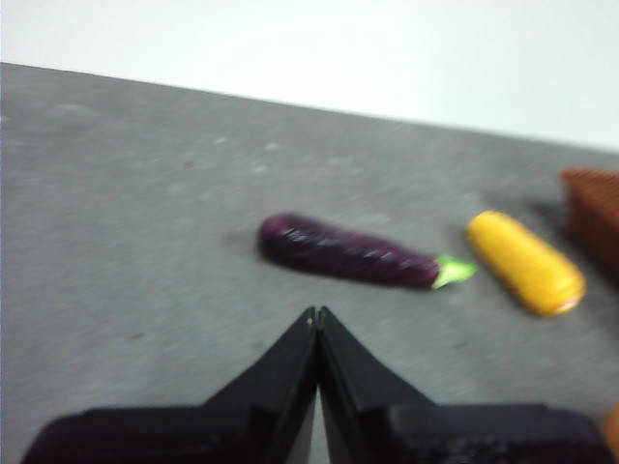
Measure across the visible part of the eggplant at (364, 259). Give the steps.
Real size ≈ 4.0 cm
Opposite edges: (359, 280), (371, 234)
Size in pixels = √((371 - 359)² + (280 - 234)²) = 48 px
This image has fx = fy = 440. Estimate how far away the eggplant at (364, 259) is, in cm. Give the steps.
Distance = focal length · real size / size in pixels = 440 · 4.0 / 48 = 36.7 cm
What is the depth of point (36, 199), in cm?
36.6
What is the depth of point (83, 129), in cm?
49.6
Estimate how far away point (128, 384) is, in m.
0.239
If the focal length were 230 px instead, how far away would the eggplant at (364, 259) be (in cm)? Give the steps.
Distance = focal length · real size / size in pixels = 230 · 4.0 / 48 = 19.2 cm
